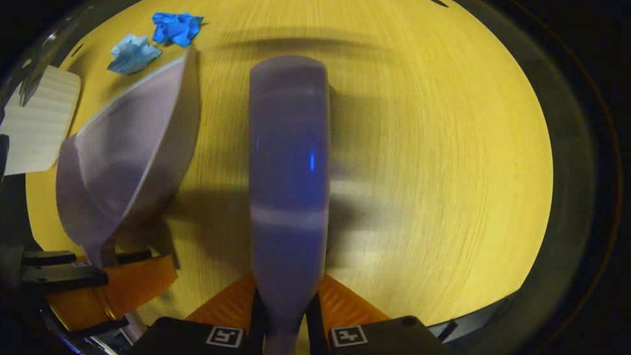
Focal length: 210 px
Estimate the camera's range to the grey-backed small broom at (289, 169). [cm]
Don't guess: give "not visible" if it isn't shown.
8.4
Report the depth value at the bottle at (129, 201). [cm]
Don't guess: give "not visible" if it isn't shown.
not visible
